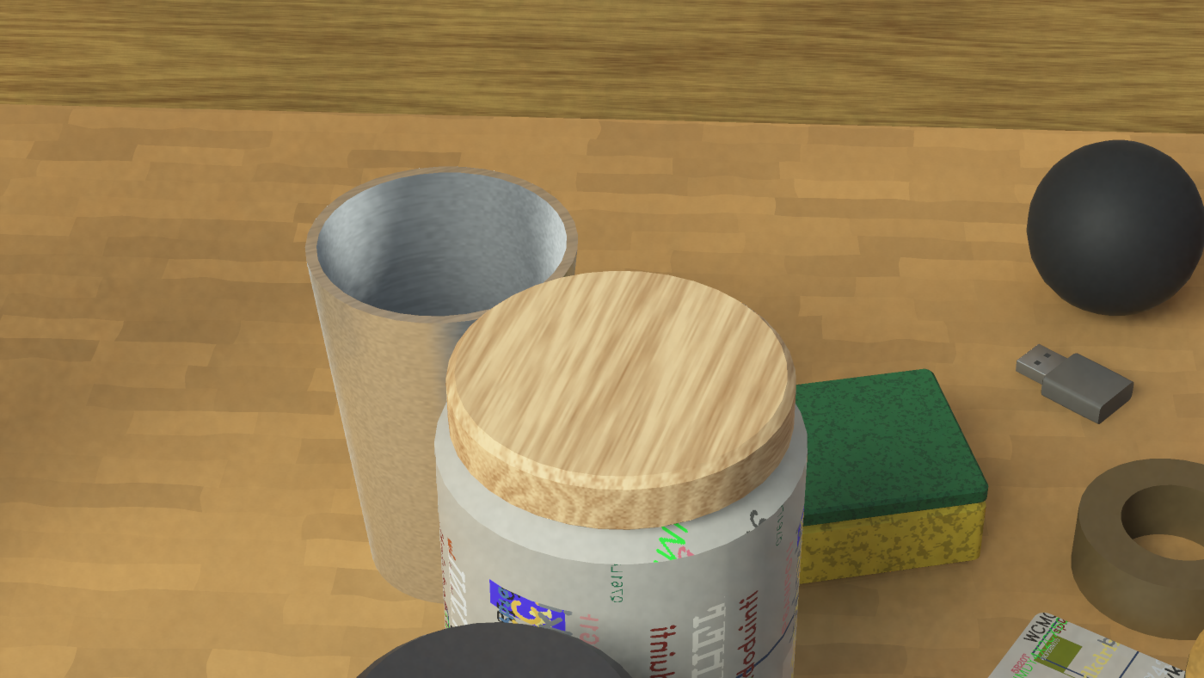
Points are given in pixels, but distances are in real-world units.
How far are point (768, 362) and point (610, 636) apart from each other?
0.07 m

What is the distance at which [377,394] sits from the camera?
2.066 feet

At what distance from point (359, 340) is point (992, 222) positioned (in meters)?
0.29

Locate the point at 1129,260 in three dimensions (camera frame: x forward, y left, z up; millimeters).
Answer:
(751, -165, 25)

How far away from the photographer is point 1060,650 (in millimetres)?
663

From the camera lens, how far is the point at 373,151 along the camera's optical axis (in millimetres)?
867

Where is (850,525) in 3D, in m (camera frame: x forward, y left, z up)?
(0.674, -0.070, -0.052)

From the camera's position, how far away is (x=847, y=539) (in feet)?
2.22

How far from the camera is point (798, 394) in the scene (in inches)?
27.89

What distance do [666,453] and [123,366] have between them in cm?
30.8

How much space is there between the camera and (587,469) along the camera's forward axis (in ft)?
1.66

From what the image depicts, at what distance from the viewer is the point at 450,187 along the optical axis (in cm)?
66.3

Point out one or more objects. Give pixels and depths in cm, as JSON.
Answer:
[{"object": "plug", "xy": [1076, 382], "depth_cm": 74.7}, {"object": "ball", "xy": [1116, 227], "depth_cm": 74.9}]

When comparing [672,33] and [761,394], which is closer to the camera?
[761,394]

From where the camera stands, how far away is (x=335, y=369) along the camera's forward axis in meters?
0.64

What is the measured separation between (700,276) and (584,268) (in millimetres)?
39

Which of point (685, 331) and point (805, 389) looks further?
point (805, 389)
